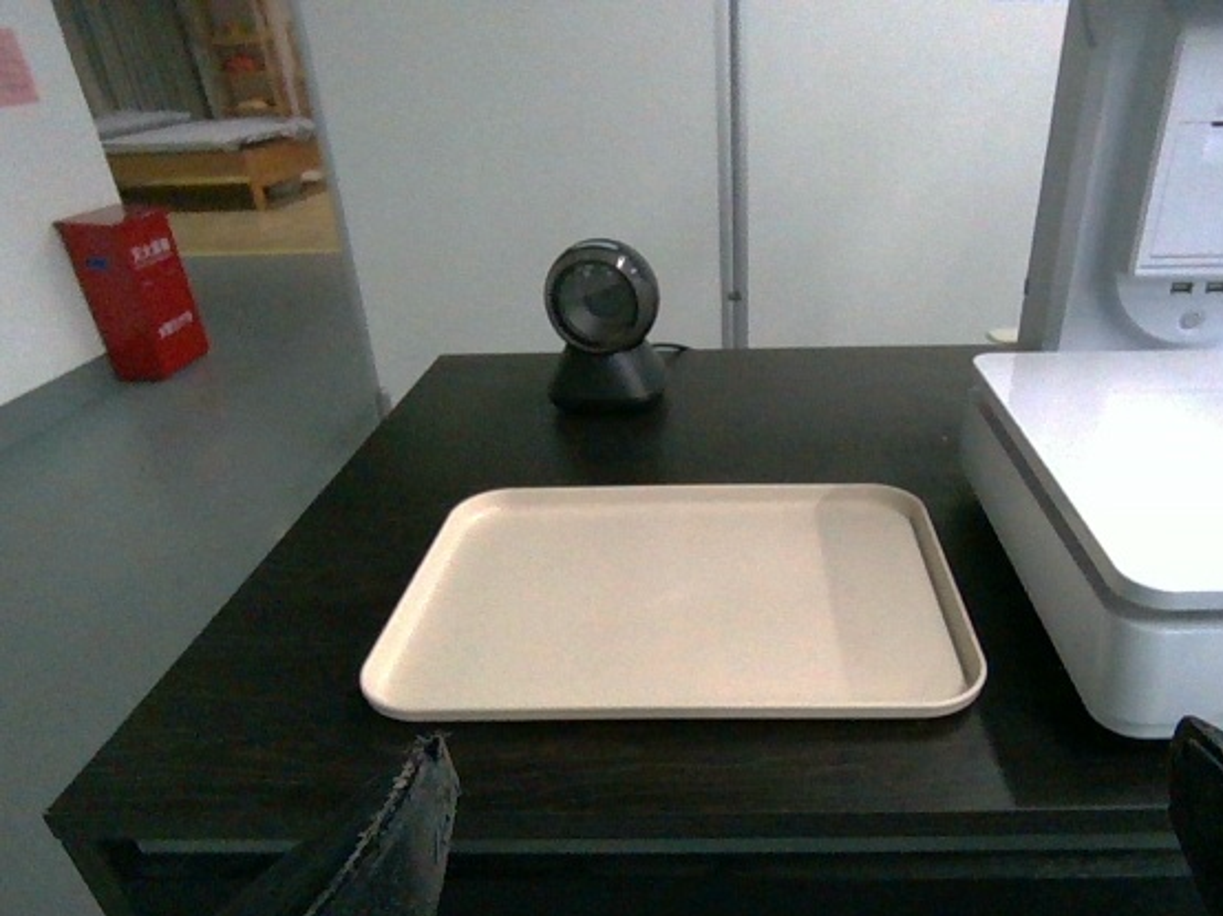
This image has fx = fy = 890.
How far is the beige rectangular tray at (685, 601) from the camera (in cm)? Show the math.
True span: about 30.4 cm
Edges: (397, 605), (958, 599)
Span in pixels = sqrt((958 - 397)^2 + (605 - 599)^2) = 561 px
Distance from the camera = focal length * true span / span in pixels = 890 * 30.4 / 561 = 48.2 cm
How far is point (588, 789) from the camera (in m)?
0.383
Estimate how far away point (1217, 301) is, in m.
0.626
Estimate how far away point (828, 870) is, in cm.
36.7
